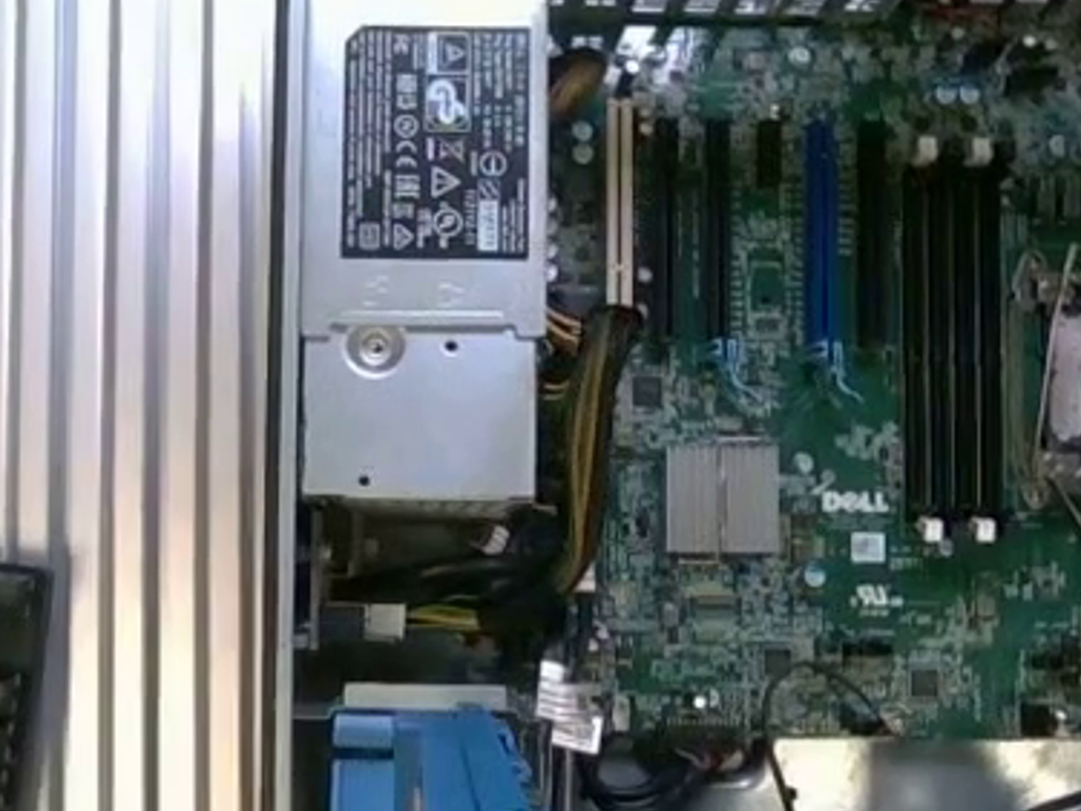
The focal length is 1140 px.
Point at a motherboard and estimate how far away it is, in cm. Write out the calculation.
Position in the image: (973, 268)
Endpoints: (935, 10), (935, 734)
Size in the image = 734 - 10 = 724 px
True size ≈ 28.7 cm
Depth = focal length * true size / size in the image = 1140 * 28.7 / 724 = 45.2 cm
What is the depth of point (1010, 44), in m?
0.442
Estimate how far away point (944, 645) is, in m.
0.439
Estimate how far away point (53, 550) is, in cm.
46.8
